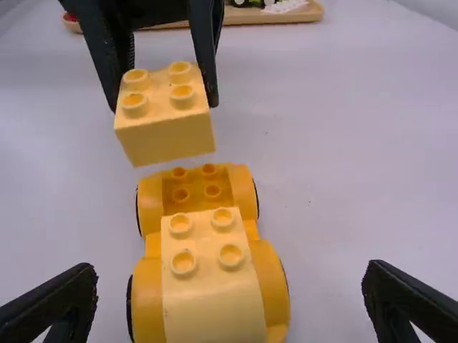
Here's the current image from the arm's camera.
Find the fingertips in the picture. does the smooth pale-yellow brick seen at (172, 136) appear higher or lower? Higher.
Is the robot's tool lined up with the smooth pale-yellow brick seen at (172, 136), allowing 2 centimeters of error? Nope
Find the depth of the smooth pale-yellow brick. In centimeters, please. Around 9.6 centimeters.
